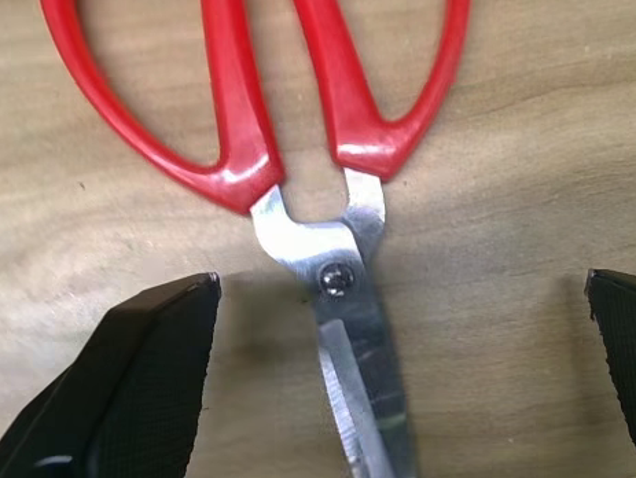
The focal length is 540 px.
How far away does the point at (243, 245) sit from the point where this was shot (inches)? Approximately 4.5in.
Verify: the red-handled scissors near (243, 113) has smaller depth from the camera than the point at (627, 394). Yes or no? No
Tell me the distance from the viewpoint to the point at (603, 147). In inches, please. Roughly 4.4in from the viewpoint.
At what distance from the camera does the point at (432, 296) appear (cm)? It's about 11.2cm away.
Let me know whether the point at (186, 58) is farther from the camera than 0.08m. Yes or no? Yes
